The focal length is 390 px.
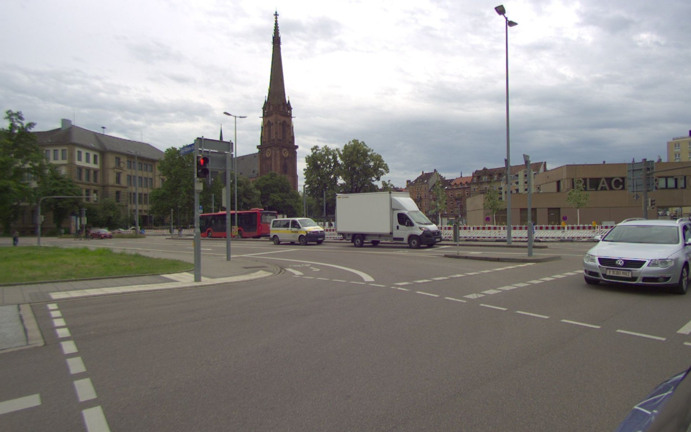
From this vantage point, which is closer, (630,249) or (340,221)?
(630,249)

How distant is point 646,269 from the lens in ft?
25.7

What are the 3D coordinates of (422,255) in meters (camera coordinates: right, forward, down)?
(3.51, 17.74, 1.72)

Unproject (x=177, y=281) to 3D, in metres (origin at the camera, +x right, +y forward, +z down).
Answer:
(-4.32, 9.80, 1.60)

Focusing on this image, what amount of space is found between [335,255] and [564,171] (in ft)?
119

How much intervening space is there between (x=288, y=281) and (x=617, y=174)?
1813 inches

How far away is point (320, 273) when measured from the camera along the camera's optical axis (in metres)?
12.1

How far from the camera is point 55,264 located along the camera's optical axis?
1386 centimetres

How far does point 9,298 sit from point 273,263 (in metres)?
9.95

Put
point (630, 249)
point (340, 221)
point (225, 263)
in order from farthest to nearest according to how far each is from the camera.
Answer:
point (340, 221)
point (225, 263)
point (630, 249)

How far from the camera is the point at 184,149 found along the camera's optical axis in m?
10.3

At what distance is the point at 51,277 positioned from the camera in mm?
9773

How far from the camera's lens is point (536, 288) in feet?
27.7

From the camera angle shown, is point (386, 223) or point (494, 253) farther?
point (386, 223)

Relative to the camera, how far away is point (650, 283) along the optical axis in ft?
25.5

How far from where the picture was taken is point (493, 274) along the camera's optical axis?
1063 centimetres

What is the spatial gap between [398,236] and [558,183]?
109ft

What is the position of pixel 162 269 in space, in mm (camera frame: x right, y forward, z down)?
(-5785, 12082, 1628)

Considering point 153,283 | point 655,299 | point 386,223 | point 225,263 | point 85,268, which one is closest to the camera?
point 655,299

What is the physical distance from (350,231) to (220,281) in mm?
15106

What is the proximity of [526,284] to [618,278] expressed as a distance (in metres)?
1.74

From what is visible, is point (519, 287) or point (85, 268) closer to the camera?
point (519, 287)

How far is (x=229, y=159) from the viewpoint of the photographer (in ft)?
55.9
